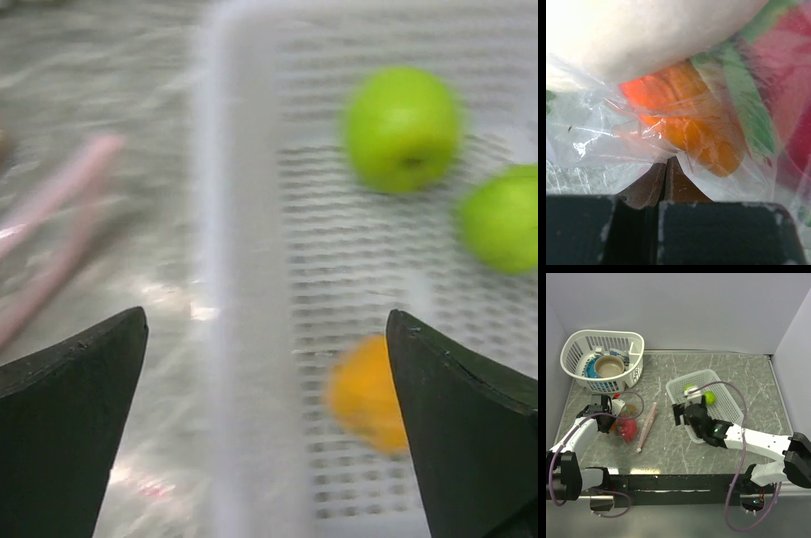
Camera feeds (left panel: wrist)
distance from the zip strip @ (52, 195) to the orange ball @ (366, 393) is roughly 25.4 centimeters
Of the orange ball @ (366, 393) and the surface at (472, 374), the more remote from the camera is the orange ball @ (366, 393).
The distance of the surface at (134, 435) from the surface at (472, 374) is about 25.1 centimeters.
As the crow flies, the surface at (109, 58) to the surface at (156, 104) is 6.4 centimeters.
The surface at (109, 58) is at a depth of 36.8 centimeters.
